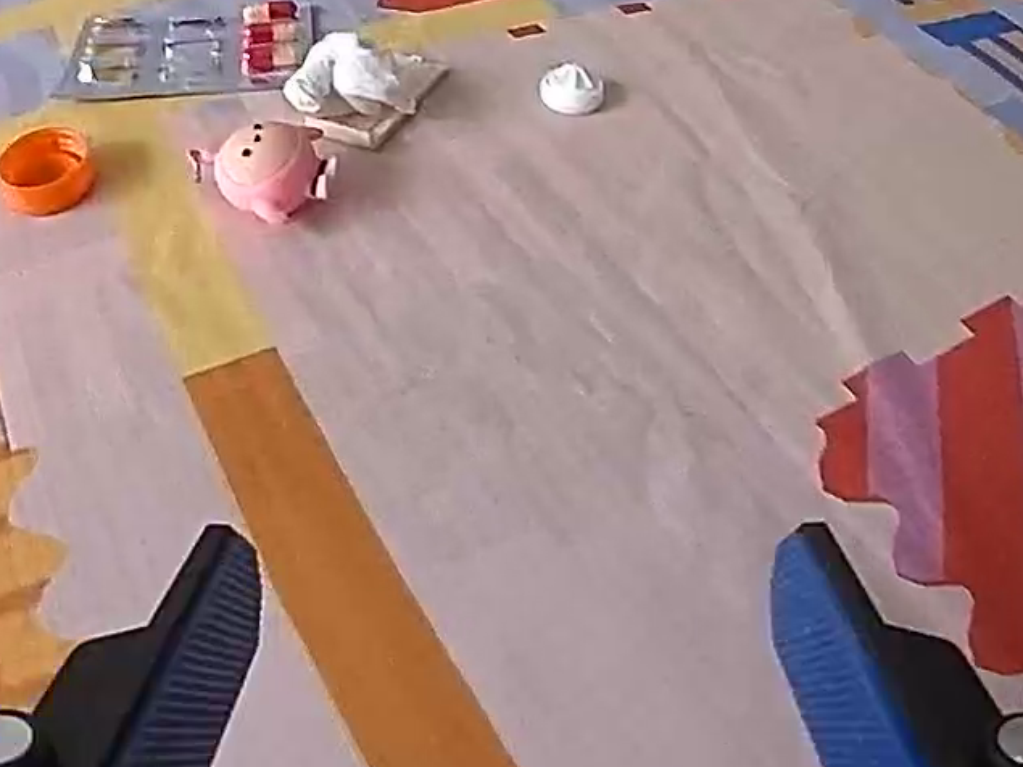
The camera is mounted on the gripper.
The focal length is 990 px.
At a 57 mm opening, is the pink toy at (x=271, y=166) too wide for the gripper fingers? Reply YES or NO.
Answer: NO
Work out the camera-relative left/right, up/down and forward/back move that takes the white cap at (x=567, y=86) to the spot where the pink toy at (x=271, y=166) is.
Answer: Left: 85 mm, down: 35 mm, back: 62 mm
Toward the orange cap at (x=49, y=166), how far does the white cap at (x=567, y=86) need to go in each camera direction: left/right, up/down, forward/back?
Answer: Left: 166 mm, down: 30 mm, back: 41 mm
